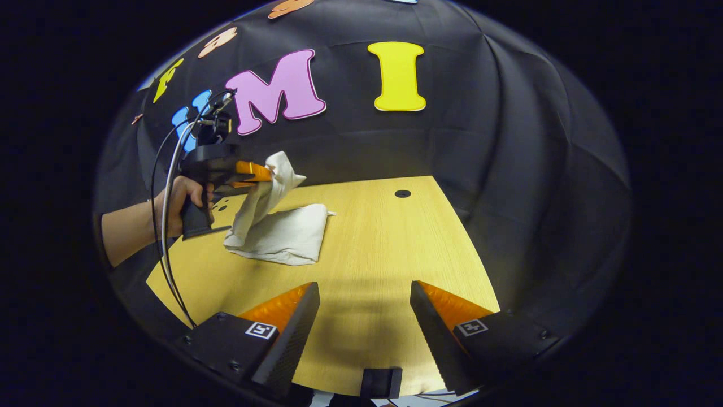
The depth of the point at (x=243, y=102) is 0.441m.
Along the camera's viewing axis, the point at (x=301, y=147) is 0.603m out.
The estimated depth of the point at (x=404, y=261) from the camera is 0.345m.
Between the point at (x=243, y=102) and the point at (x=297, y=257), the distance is 0.635m.
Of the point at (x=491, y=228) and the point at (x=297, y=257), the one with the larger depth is the point at (x=491, y=228).
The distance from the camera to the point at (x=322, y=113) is 0.511m.
